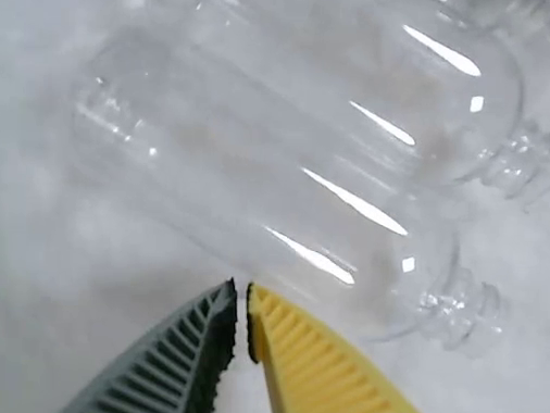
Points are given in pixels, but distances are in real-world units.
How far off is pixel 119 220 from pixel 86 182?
0.017 m

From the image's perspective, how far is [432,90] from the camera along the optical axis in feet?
0.554

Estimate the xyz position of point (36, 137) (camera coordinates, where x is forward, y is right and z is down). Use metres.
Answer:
(0.163, -0.079, -0.023)

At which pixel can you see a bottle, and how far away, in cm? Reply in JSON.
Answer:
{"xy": [301, 184], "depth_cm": 16.3}

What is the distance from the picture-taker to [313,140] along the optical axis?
167mm

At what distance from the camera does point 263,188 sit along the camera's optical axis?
16.2cm

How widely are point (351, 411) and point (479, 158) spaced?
0.359 ft

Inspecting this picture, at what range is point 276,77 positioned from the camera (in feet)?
0.563

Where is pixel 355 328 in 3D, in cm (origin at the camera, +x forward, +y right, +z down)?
(15.6, 2.6, 3.9)

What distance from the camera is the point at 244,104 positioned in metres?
0.169

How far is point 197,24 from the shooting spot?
0.573ft

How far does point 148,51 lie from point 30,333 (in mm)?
100

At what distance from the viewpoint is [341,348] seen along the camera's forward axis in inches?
4.05

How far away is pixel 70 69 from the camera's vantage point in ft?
0.553

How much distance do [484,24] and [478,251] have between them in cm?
8.0
